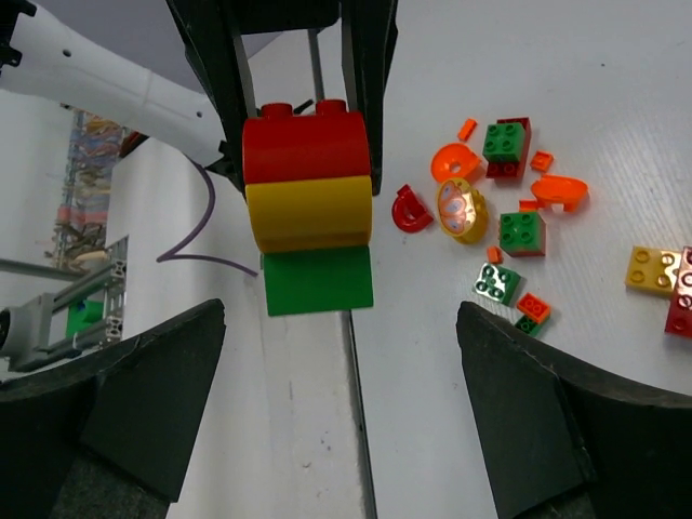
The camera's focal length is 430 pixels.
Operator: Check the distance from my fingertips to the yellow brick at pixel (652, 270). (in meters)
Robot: 0.293
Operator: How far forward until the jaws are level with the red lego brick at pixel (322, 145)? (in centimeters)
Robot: 1.1
